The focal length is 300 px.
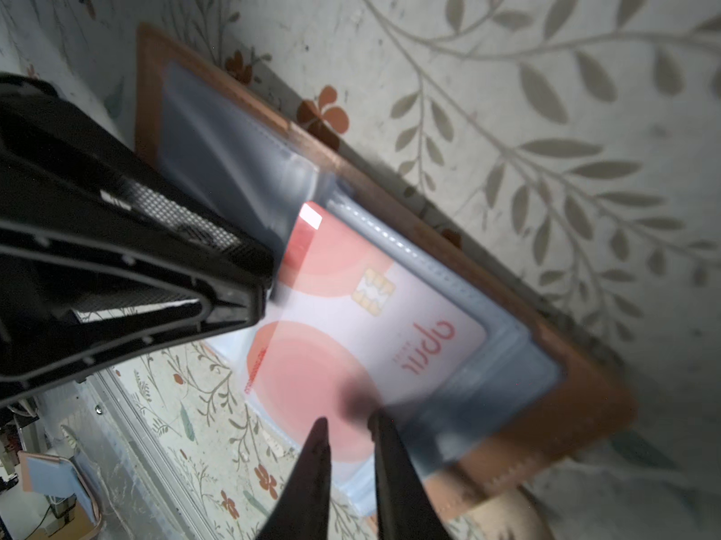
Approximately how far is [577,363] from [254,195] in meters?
0.092

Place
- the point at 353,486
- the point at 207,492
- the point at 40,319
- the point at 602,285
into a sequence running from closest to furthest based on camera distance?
the point at 602,285
the point at 40,319
the point at 353,486
the point at 207,492

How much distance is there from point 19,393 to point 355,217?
3.88 inches

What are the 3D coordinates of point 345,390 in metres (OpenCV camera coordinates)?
(-0.005, 0.035, 0.094)

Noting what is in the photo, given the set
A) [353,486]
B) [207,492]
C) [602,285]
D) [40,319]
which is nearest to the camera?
[602,285]

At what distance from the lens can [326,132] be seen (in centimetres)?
8.4

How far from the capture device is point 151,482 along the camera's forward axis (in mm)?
278

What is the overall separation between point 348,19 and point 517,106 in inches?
1.75

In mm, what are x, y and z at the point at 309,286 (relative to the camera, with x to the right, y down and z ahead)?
(-15, 4, 87)

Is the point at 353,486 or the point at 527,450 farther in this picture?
the point at 353,486

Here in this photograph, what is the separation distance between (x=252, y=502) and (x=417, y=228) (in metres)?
0.188

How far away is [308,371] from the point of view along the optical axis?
0.098 m

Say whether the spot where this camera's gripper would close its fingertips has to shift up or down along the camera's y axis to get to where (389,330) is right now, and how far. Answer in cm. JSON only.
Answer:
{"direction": "up", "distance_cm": 3.4}

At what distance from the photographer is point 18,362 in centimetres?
7.5

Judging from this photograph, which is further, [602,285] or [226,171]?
[226,171]

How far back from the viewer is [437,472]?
89 mm

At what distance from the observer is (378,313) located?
8.0 centimetres

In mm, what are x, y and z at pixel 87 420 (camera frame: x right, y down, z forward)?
(-311, 161, 344)

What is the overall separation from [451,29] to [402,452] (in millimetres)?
91

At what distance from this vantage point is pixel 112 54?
125 millimetres

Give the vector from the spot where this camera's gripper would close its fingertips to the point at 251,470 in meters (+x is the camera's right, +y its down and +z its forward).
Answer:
(-0.059, 0.053, 0.071)

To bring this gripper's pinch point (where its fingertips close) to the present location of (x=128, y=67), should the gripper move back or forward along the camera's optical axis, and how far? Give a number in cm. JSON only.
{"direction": "forward", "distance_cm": 2.6}

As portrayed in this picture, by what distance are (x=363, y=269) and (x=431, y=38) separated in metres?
0.050

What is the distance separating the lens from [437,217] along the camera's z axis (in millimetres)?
75

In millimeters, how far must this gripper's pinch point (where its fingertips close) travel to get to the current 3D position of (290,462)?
67

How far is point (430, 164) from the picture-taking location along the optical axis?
7.2cm

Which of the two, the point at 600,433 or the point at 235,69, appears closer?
the point at 600,433
